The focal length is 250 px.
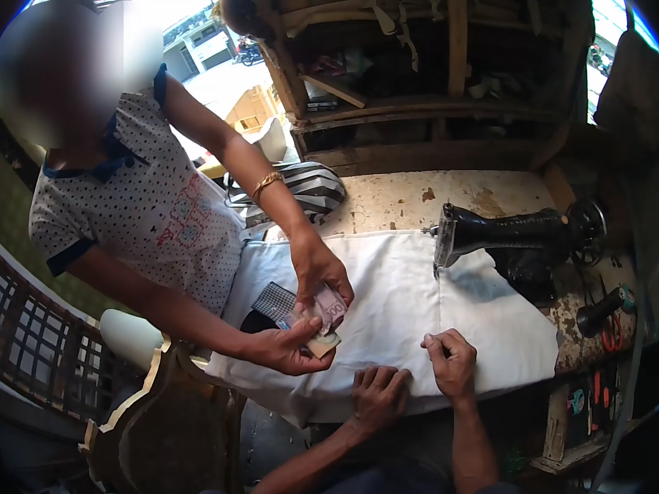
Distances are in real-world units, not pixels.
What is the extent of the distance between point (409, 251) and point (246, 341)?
38.5 centimetres

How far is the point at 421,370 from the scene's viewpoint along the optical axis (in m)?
0.395

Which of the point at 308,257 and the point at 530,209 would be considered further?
the point at 530,209

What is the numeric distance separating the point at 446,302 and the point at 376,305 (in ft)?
0.465

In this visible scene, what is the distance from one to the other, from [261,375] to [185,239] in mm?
309

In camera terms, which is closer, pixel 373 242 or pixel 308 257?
pixel 308 257

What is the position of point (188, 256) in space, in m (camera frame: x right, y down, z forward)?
(-0.288, 0.018, 0.461)

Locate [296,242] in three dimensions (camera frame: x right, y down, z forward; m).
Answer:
(-0.042, -0.006, 0.328)

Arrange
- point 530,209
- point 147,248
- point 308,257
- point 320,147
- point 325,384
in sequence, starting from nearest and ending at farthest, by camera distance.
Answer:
point 308,257
point 147,248
point 325,384
point 530,209
point 320,147

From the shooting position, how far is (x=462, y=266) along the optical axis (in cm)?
48.8

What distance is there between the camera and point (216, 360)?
1.611 ft

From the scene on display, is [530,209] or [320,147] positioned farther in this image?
[320,147]

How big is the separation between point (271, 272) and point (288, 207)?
30.2cm

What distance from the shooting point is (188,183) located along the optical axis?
395 mm

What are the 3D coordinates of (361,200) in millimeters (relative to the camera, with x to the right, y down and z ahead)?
(86, -123, 667)

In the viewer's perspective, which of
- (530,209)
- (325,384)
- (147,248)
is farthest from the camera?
(530,209)

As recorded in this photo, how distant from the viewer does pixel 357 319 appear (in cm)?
48.2

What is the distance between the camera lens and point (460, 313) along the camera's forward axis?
0.433 m

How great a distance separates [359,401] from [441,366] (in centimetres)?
14.9

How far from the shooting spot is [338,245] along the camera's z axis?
1.938 feet

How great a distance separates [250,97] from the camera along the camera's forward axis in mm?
2483

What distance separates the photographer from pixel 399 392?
1.154ft

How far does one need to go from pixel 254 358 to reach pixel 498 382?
16.35 inches
